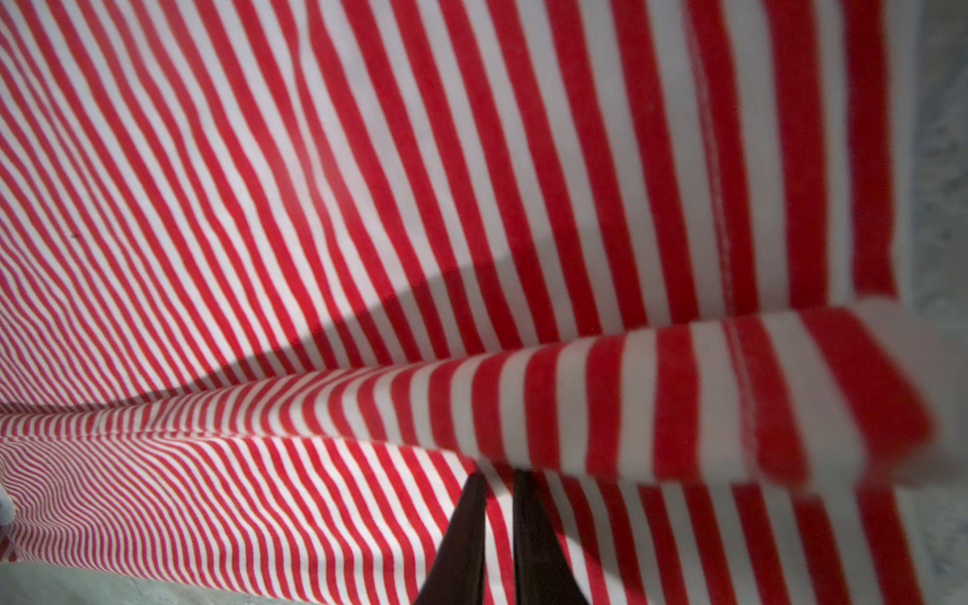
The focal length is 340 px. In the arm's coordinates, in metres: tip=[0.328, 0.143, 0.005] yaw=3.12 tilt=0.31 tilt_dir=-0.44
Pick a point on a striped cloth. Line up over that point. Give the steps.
Striped cloth: at (395, 246)
Where the gripper would land: (490, 493)
Gap right in the image ≈ -0.027 m
Gap up in the image ≈ 0.062 m
Image right, in the arm's axes = (cos(yaw), sin(yaw)) = (cos(3.12), sin(3.12)) = (-1.000, 0.022)
Image up, in the arm's axes = (-sin(yaw), cos(yaw)) = (-0.022, -1.000)
Move = gap right × image right + gap up × image up = -0.027 × (-1.000, 0.022) + 0.062 × (-0.022, -1.000) = (0.026, -0.063) m
Goal = tip + move = (0.328, 0.143) + (0.026, -0.063) = (0.354, 0.080) m
Distance to move = √(0.026² + (-0.063)²) = 0.068 m
Lined up before the move (within 0.02 m)? 0.068 ≥ 0.02, so no
